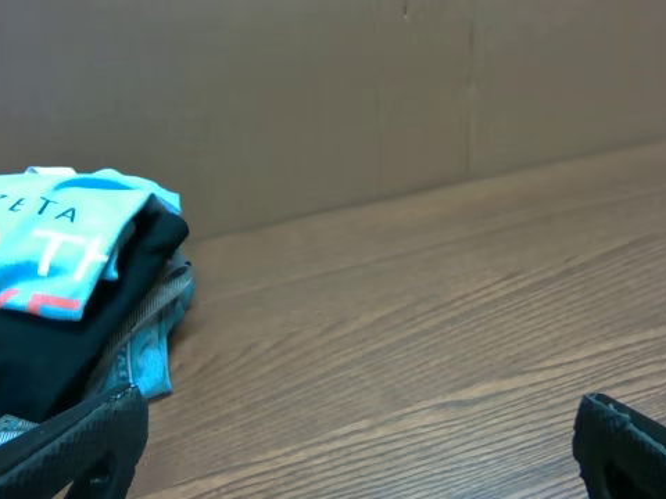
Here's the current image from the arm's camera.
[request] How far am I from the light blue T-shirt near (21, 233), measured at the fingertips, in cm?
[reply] Estimated at 29.5 cm.
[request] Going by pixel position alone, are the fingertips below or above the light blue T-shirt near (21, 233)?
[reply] The fingertips appear below the light blue T-shirt near (21, 233) in the picture.
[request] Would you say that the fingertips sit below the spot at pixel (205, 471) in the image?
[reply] No.
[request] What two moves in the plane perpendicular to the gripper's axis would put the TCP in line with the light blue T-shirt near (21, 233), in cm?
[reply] You'd move 22.0 cm left and 4.4 cm down.
